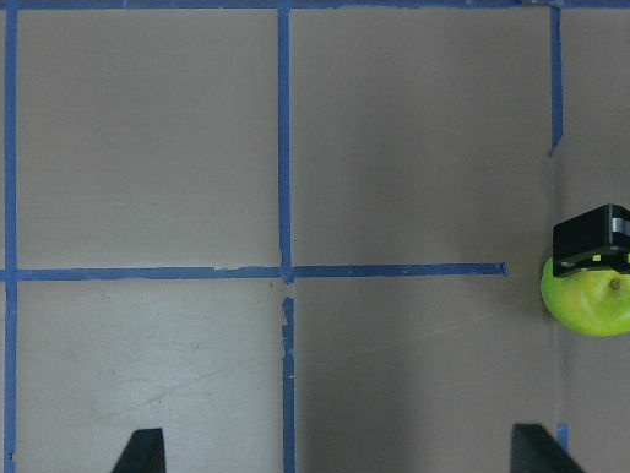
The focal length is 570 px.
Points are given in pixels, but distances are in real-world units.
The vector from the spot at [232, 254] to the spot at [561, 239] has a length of 26.4 centimeters.
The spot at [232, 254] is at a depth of 49.5 centimeters.
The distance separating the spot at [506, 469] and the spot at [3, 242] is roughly 48.1 centimeters.
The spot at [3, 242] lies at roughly 48.3 centimeters from the camera.
